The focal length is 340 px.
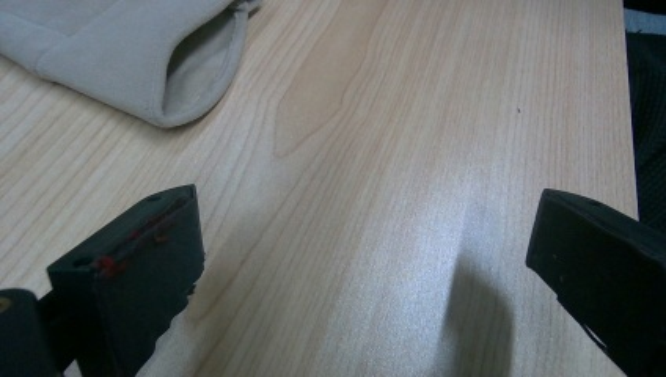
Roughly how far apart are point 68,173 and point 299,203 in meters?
0.08

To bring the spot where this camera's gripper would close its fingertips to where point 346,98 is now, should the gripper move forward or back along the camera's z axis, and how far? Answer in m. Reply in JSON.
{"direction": "forward", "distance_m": 0.024}

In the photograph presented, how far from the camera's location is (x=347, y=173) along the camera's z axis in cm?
11.9

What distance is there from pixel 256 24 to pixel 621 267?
0.15 metres

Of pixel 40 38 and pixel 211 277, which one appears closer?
pixel 211 277

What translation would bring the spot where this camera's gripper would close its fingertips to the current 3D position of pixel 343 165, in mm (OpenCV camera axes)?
(-7, -15, 8)

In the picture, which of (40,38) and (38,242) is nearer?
(38,242)

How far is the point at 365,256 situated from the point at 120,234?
6.7 cm

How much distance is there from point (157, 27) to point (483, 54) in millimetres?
140

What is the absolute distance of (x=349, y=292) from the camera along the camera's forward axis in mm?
100

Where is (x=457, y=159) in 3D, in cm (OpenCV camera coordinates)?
(4.7, -1.1, 12.6)

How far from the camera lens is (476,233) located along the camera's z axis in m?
0.11

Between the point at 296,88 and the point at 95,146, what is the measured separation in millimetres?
75

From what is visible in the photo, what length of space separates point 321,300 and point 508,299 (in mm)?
57

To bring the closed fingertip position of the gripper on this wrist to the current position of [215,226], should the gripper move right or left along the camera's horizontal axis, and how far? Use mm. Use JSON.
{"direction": "left", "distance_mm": 47}

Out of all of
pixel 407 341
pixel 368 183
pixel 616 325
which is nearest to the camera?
pixel 616 325

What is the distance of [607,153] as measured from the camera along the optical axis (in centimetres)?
13.3

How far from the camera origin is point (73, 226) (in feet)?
0.34

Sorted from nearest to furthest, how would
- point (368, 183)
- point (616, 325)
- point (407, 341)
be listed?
point (616, 325), point (407, 341), point (368, 183)

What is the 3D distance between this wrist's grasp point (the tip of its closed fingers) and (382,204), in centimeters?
0.7

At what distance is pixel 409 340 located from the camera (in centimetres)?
9.5

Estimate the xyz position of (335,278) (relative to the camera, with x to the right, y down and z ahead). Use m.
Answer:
(0.001, 0.027, 0.102)

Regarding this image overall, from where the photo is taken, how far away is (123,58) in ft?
0.42

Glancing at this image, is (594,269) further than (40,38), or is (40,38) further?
(40,38)

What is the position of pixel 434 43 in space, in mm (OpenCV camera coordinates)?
(48, -67, 156)

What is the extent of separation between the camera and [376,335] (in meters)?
0.10

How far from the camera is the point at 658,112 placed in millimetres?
154
